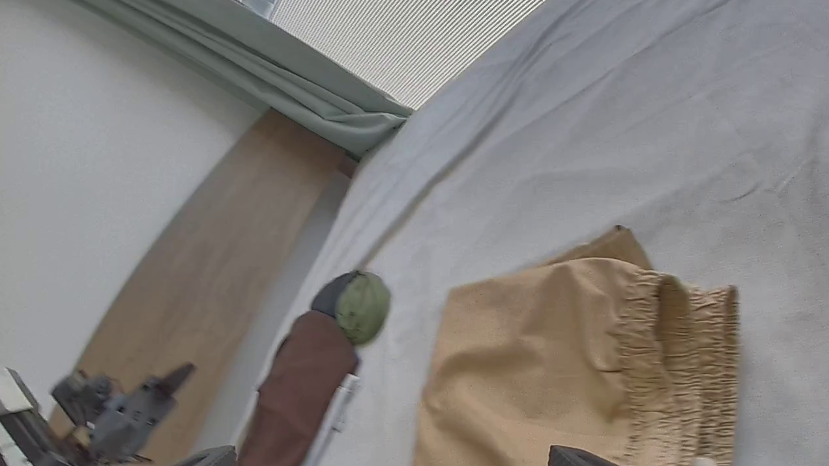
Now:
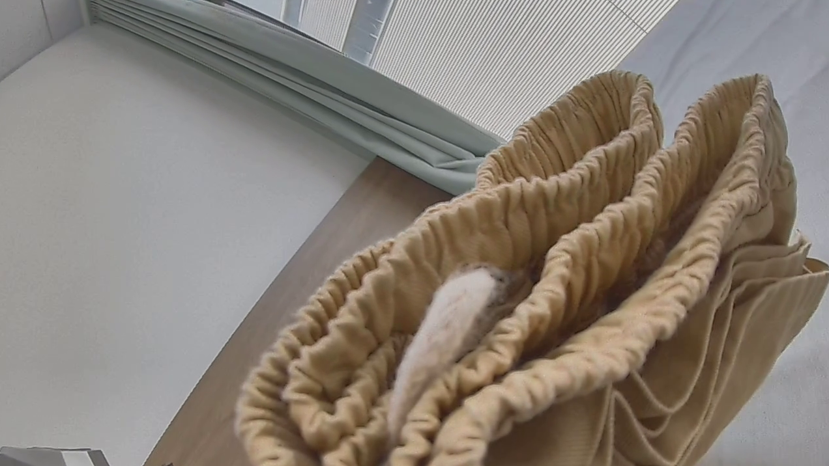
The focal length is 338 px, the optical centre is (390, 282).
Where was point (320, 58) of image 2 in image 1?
[222, 8]
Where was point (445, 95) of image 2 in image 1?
[340, 52]
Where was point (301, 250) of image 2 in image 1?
[194, 197]
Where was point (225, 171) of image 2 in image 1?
[118, 119]
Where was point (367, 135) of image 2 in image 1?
[262, 87]
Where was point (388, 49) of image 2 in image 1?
[291, 1]
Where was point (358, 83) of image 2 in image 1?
[257, 35]
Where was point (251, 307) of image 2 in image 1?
[147, 254]
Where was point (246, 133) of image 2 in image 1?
[140, 80]
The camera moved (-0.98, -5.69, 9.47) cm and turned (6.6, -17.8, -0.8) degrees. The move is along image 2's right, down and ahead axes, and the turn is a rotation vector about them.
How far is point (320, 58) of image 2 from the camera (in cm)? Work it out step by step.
In image 1: (222, 8)
Lens distortion: too large to triangulate
Depth ≈ 111.3 cm
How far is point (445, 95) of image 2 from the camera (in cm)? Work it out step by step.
In image 1: (340, 52)
Lens distortion: too large to triangulate
Depth ≈ 113.7 cm
